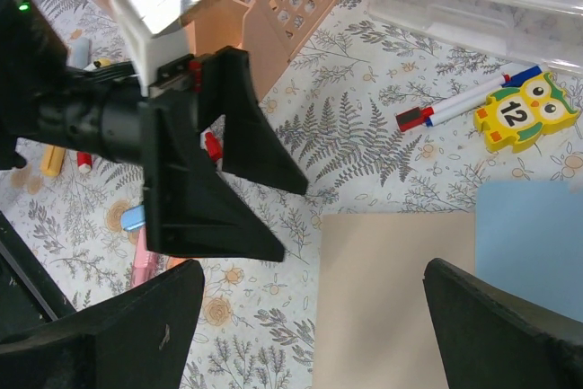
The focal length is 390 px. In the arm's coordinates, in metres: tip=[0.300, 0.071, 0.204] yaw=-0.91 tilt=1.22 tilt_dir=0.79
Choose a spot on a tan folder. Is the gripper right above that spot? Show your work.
Tan folder: pixel (379, 381)
Spot straight below the gripper: (393, 312)
Error right in the image ~ -0.015 m
Error up in the image ~ -0.053 m
Image right, in the arm's axes = (cos(yaw), sin(yaw)) = (cos(-0.91), sin(-0.91)) = (0.614, -0.790)
Image up, in the arm's axes = (-sin(yaw), cos(yaw)) = (0.790, 0.614)
Move = error right * image right + error up * image up = -0.015 * (0.614, -0.790) + (-0.053) * (0.790, 0.614) = (-0.051, -0.021) m
Goal = tip + move = (0.300, 0.071) + (-0.051, -0.021) = (0.249, 0.050) m
Distance to move = sqrt((-0.051)**2 + (-0.021)**2) = 0.055 m
Lined up (within 0.02 m)? 0.055 >= 0.02, so no
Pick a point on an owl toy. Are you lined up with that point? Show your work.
Owl toy: pixel (526, 111)
Spot straight below the gripper: (393, 312)
Error right in the image ~ 0.124 m
Error up in the image ~ 0.157 m
Image right, in the arm's axes = (cos(yaw), sin(yaw)) = (cos(-0.91), sin(-0.91)) = (0.614, -0.790)
Image up, in the arm's axes = (-sin(yaw), cos(yaw)) = (0.790, 0.614)
Move = error right * image right + error up * image up = 0.124 * (0.614, -0.790) + 0.157 * (0.790, 0.614) = (0.200, -0.002) m
Goal = tip + move = (0.300, 0.071) + (0.200, -0.002) = (0.500, 0.069) m
Distance to move = sqrt(0.200**2 + (-0.002)**2) = 0.200 m
Lined up (within 0.02 m)? 0.200 >= 0.02, so no
